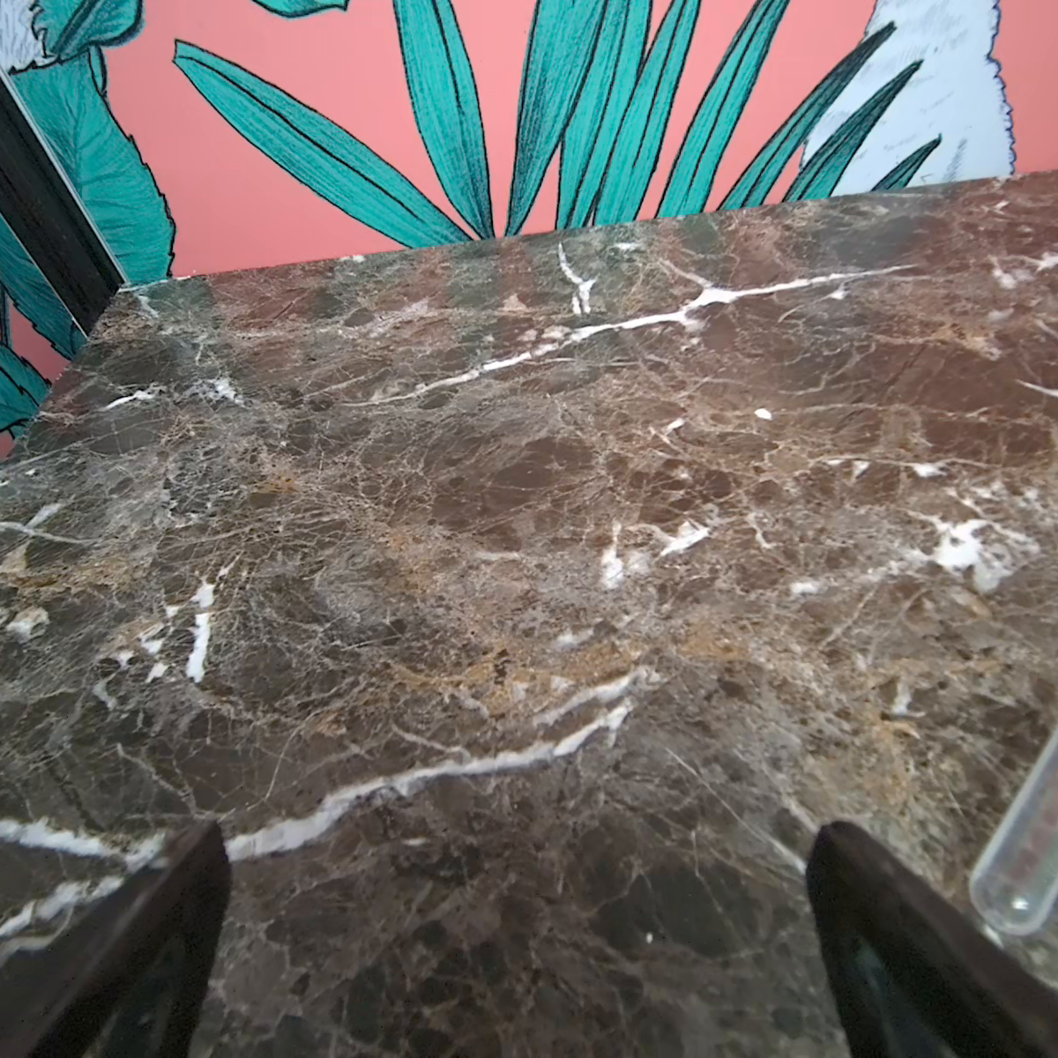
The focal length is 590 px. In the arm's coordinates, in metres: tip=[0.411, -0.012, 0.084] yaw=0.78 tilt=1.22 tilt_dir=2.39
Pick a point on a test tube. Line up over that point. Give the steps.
Test tube: at (1028, 861)
Where the gripper would land: (545, 940)
Offset right in the image ≈ 0.114 m
Offset up in the image ≈ 0.011 m
Image right, in the arm's axes = (cos(yaw), sin(yaw)) = (cos(0.78), sin(0.78)) = (0.711, 0.703)
Image up, in the arm's axes = (-sin(yaw), cos(yaw)) = (-0.703, 0.711)
Move = offset right × image right + offset up × image up = 0.114 × (0.711, 0.703) + 0.011 × (-0.703, 0.711) = (0.073, 0.088) m
New position = tip + move = (0.411, -0.012) + (0.073, 0.088) = (0.484, 0.076) m
Distance to move = √(0.073² + 0.088²) = 0.114 m
Lined up before moving (within 0.02 m)? 0.114 ≥ 0.02, so no
